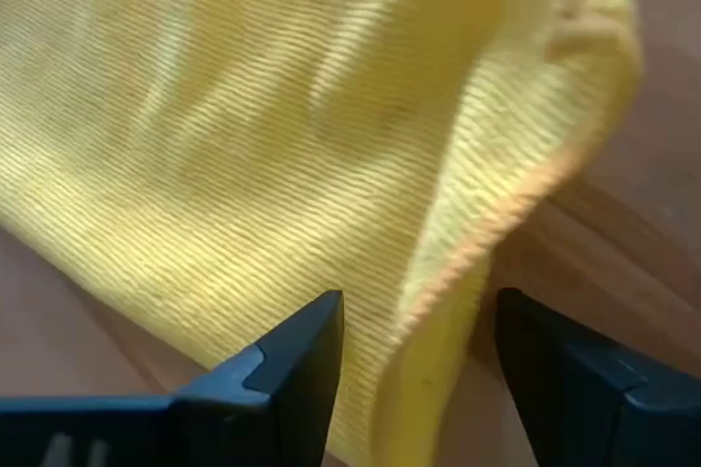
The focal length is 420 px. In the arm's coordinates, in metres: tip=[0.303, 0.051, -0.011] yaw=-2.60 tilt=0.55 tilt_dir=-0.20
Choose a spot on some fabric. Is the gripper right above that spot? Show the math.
Fabric: at (242, 155)
Where the gripper would land: (423, 306)
Gap right in the image ≈ -0.055 m
Gap up in the image ≈ 0.042 m
Image right, in the arm's axes = (cos(yaw), sin(yaw)) = (cos(-2.60), sin(-2.60)) = (-0.857, -0.516)
Image up, in the arm's axes = (-sin(yaw), cos(yaw)) = (0.516, -0.857)
Move = gap right * image right + gap up * image up = -0.055 * (-0.857, -0.516) + 0.042 * (0.516, -0.857) = (0.069, -0.008) m
New position = tip + move = (0.303, 0.051) + (0.069, -0.008) = (0.372, 0.043) m
Distance to move = sqrt(0.069^2 + (-0.008)^2) = 0.069 m
Lined up (within 0.02 m)? 0.069 >= 0.02, so no
